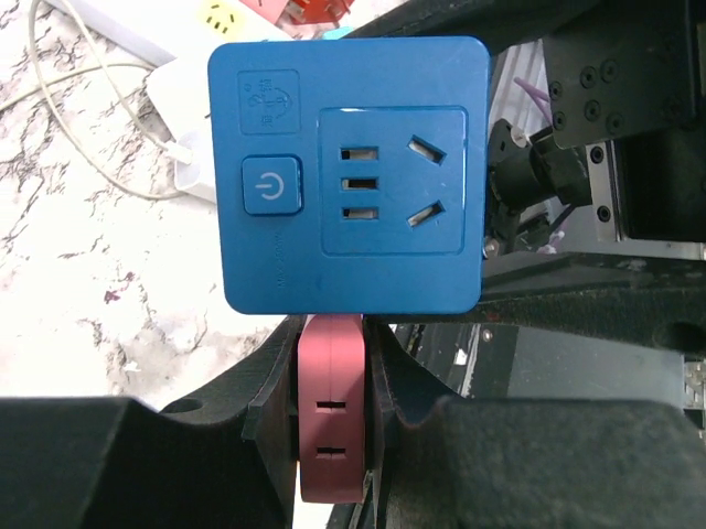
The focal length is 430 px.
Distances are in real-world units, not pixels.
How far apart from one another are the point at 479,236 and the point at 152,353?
9.80 inches

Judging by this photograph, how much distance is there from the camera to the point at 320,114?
0.09m

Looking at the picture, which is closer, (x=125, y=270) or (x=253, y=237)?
(x=253, y=237)

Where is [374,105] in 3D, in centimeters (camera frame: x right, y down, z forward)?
(0.4, -3.5, 9.1)

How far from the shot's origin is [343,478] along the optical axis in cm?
10.7

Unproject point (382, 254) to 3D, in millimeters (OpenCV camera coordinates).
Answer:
(6, -3, 96)

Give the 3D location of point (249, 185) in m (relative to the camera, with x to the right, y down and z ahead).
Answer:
(-0.022, -0.017, 0.089)

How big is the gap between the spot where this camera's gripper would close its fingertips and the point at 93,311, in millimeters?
195

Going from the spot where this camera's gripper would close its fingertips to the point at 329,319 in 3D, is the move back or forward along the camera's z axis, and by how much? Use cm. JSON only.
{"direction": "back", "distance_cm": 3.9}

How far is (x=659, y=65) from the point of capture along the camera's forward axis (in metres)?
0.11

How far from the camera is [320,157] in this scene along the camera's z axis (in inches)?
3.60

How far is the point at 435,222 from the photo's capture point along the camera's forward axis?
9.5cm

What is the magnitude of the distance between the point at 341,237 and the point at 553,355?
48.9cm

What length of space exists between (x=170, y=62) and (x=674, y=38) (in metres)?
0.30

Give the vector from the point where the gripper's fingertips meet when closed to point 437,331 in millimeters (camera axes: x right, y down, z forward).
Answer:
(85, 41, 271)

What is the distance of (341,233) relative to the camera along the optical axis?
0.308 ft

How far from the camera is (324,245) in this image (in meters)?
0.09

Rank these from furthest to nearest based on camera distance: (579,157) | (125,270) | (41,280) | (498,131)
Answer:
(498,131), (579,157), (125,270), (41,280)

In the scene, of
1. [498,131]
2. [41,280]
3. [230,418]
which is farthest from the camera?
[498,131]

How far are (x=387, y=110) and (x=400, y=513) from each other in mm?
76

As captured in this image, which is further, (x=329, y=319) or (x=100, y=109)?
(x=100, y=109)

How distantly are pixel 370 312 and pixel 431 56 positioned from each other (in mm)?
56

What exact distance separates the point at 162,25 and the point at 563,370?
527 millimetres

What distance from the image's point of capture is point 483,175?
0.311 feet

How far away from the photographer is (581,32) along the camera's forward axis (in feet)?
0.42

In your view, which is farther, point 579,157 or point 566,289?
point 579,157

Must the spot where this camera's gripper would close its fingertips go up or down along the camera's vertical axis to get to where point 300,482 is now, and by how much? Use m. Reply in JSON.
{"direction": "down", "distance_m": 0.034}
